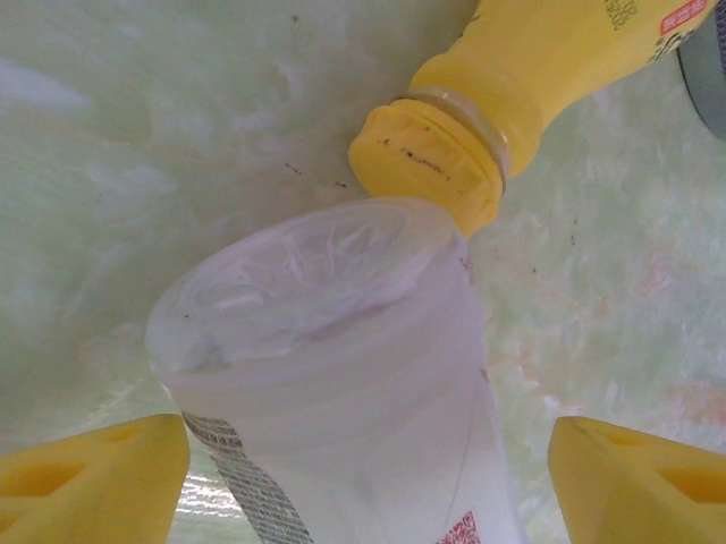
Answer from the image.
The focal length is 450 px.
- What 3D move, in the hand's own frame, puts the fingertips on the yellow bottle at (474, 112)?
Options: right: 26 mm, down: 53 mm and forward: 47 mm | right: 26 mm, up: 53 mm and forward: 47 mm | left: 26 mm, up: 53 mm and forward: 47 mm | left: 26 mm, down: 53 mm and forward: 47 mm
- right: 26 mm, up: 53 mm and forward: 47 mm
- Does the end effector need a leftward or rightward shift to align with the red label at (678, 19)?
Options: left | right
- right
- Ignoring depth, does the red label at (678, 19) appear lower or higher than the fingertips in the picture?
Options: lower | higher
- higher
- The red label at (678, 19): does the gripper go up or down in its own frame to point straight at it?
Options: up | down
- up
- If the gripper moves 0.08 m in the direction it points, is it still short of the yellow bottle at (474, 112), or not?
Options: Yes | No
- No
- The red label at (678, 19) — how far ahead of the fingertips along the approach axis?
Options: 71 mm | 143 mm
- 71 mm
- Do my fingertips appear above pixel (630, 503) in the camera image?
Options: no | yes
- yes
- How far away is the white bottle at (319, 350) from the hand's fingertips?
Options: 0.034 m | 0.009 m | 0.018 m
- 0.034 m
